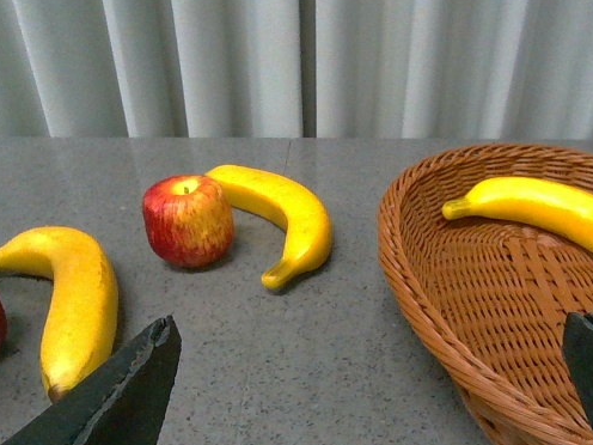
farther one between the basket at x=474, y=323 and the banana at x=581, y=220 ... the banana
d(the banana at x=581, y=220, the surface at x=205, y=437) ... 31.3 cm
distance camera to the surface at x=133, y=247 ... 41.7 cm
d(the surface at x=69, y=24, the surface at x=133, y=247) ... 36.5 cm
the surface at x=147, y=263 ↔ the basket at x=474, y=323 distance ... 25.6 cm
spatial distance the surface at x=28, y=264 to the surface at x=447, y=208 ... 33.1 cm
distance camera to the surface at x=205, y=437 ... 25.6 cm
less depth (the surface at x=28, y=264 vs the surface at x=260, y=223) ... the surface at x=28, y=264
